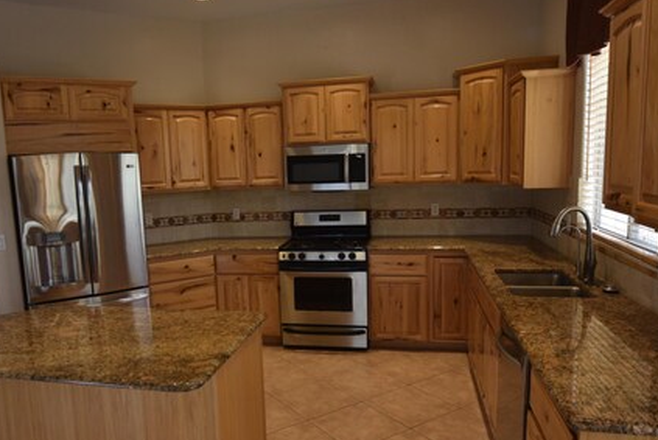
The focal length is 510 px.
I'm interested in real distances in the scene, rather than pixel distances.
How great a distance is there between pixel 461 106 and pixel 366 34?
1.14m

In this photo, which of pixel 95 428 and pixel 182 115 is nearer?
pixel 95 428

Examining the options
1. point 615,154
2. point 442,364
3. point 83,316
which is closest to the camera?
point 615,154

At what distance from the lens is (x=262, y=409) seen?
2.52 meters

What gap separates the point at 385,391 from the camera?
12.1 ft

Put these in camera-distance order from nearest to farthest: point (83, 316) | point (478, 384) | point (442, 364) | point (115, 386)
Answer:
point (115, 386)
point (83, 316)
point (478, 384)
point (442, 364)

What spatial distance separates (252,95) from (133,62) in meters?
1.16

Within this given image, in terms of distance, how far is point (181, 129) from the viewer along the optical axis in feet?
15.3

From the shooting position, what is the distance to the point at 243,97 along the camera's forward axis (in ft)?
16.6

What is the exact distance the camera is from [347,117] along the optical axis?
14.8ft

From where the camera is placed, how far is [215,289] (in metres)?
4.61

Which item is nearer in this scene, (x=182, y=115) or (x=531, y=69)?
(x=531, y=69)

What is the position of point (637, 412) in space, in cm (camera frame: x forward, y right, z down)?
(148, 83, 53)

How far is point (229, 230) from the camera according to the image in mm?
5233

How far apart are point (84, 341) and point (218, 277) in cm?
248

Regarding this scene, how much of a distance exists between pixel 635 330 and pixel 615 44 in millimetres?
1123

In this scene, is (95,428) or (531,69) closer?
(95,428)

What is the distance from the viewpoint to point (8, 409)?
2042 millimetres

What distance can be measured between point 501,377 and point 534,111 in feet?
6.05

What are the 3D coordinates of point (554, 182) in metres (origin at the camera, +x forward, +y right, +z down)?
(3.59, 1.48, -0.24)

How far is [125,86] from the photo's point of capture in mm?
4129

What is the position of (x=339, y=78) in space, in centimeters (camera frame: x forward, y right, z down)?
(458, 8, -124)

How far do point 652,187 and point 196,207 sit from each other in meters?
4.15
